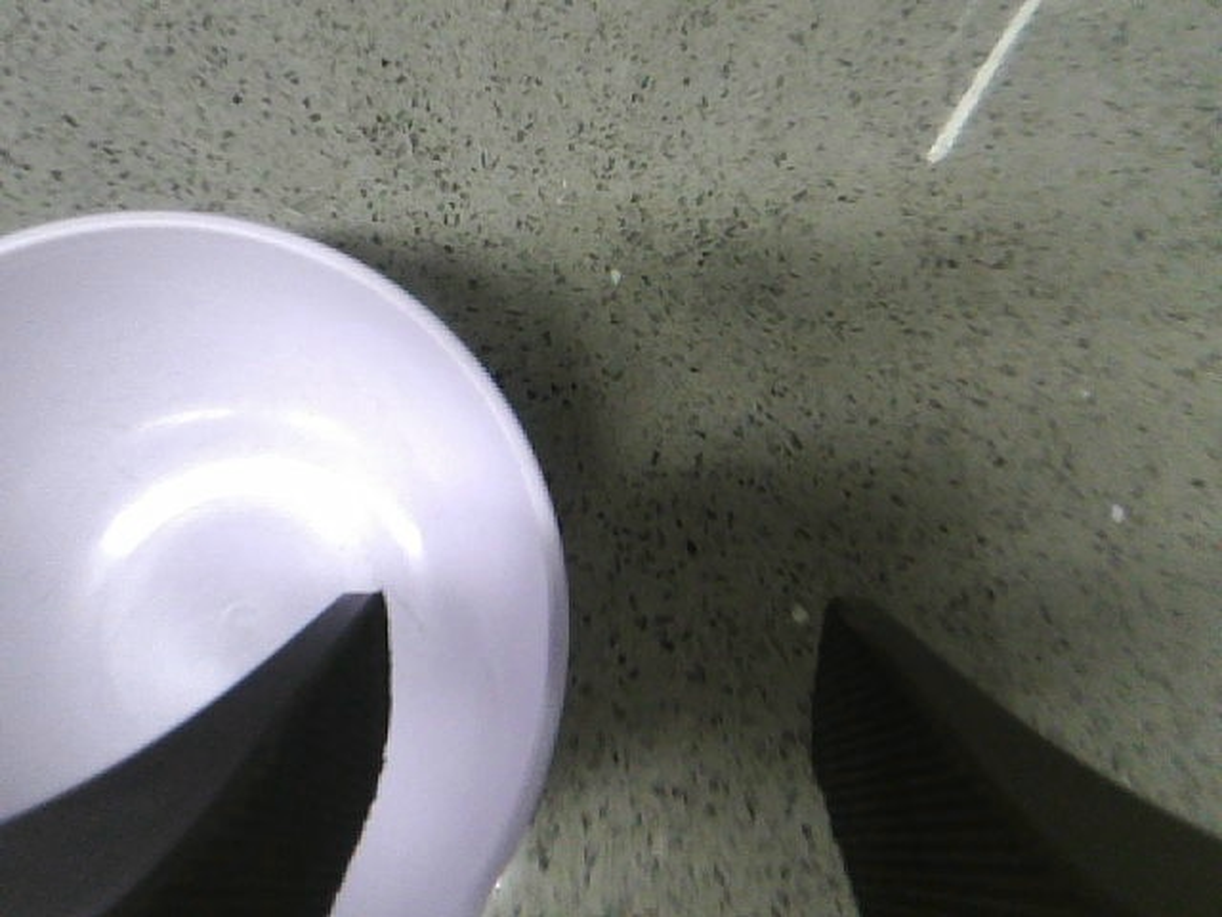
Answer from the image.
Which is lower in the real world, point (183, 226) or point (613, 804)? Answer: point (613, 804)
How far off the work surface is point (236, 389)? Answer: 2.3cm
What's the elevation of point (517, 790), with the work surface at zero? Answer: 5.3cm
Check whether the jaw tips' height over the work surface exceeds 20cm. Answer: no
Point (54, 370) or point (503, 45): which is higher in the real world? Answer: point (54, 370)
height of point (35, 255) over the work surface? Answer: 5.3cm
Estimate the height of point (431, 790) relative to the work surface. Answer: 2.7cm
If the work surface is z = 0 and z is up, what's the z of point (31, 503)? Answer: 2.2cm
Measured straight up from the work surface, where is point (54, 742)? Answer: 1.6cm
